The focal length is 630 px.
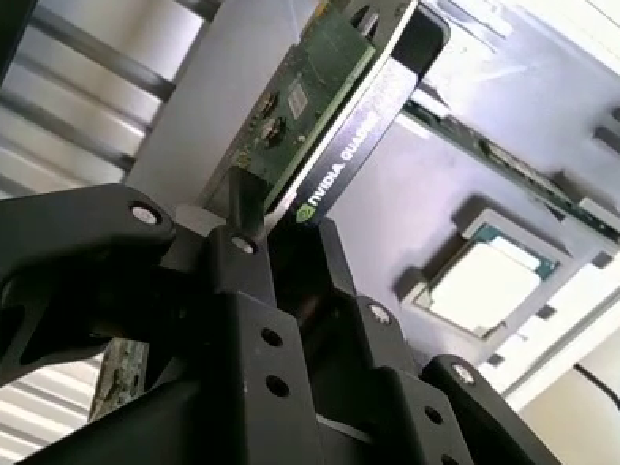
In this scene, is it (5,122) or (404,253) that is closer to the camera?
(5,122)

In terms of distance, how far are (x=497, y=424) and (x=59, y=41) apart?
0.223 m

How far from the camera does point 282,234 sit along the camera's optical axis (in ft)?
0.453

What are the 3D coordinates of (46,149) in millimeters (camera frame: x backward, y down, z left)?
(-270, -37, 118)

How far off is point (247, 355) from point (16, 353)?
0.035m

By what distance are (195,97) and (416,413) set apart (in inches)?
7.89

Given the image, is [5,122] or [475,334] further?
[475,334]

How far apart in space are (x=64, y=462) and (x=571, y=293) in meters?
0.322

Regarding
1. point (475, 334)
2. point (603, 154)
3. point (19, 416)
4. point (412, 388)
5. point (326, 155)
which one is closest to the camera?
point (412, 388)

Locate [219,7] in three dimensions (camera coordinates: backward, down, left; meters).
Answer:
(-0.246, -0.089, 0.036)

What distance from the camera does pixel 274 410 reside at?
75mm

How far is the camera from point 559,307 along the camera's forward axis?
1.129ft

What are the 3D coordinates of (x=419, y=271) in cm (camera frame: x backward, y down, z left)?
(-31.5, 1.9, -5.4)

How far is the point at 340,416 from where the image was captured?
104 mm

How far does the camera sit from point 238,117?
0.268 m

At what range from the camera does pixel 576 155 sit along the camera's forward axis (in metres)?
0.291

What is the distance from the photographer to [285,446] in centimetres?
7.0

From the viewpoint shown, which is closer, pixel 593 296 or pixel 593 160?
pixel 593 160

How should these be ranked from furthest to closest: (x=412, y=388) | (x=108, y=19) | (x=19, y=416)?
(x=19, y=416), (x=108, y=19), (x=412, y=388)

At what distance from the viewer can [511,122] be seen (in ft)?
0.918

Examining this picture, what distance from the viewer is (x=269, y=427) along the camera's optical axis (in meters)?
0.072

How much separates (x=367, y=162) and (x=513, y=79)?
68mm

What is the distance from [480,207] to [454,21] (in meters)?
0.095
